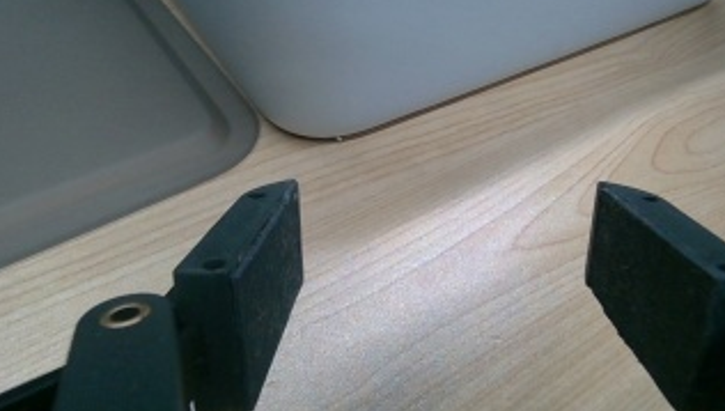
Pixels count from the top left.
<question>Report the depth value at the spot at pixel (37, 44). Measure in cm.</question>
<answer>The spot at pixel (37, 44) sits about 21.8 centimetres away.</answer>
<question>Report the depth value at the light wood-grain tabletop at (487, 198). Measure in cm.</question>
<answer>The light wood-grain tabletop at (487, 198) sits about 17.4 centimetres away.</answer>
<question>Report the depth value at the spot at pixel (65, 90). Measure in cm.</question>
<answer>The spot at pixel (65, 90) sits about 19.9 centimetres away.</answer>
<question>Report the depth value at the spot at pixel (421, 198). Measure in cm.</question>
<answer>The spot at pixel (421, 198) sits about 17.3 centimetres away.</answer>
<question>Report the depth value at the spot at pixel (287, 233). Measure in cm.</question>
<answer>The spot at pixel (287, 233) sits about 9.4 centimetres away.</answer>
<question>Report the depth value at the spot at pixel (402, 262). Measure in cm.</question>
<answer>The spot at pixel (402, 262) sits about 15.5 centimetres away.</answer>
